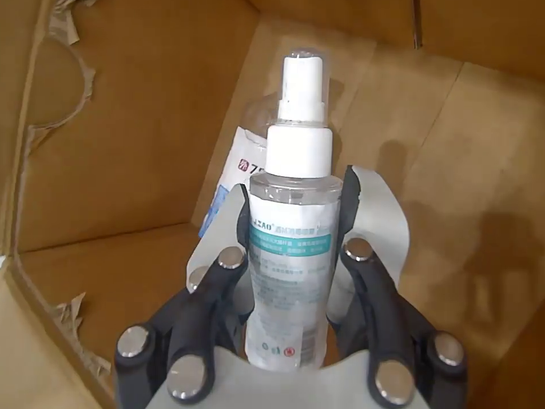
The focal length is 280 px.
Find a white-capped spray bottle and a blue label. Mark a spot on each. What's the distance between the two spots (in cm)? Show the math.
White-capped spray bottle: at (296, 195), depth ≈ 9.5 cm
Blue label: at (283, 246), depth ≈ 9.8 cm
Gap in the image plane ≈ 1.9 cm
Depth gap = 9.8 - 9.5 = 0.3 cm
Straight-line distance = sqrt(gap in the image plane^2 + depth gap^2) = sqrt(1.9^2 + 0.3^2) = 1.9 cm
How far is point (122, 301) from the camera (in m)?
0.169
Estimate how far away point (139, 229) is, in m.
0.244
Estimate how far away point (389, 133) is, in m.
0.201
